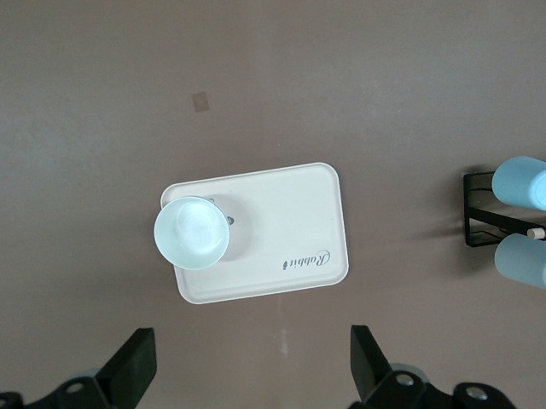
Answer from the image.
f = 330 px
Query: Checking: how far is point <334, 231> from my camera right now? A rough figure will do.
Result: approximately 59 cm
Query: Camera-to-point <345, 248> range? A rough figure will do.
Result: approximately 59 cm
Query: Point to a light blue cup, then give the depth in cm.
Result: <520, 181>, 45 cm
